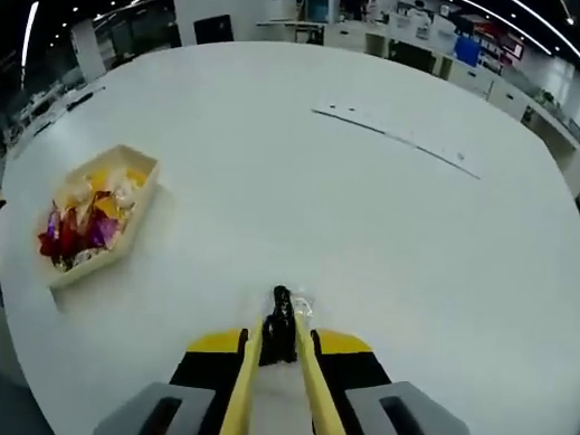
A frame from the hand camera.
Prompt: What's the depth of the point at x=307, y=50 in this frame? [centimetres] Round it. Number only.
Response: 69

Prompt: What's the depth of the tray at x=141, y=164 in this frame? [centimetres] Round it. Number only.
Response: 25

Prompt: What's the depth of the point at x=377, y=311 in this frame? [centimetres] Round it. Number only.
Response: 17

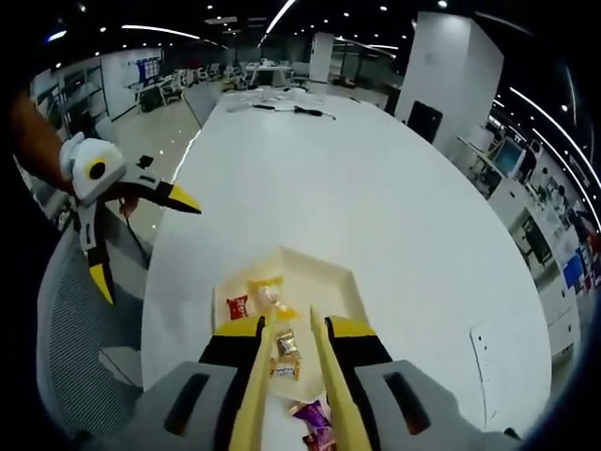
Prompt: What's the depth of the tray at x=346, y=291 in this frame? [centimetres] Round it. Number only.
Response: 28

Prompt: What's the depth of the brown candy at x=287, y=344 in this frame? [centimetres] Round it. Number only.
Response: 23

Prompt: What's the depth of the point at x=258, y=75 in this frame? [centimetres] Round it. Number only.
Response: 379

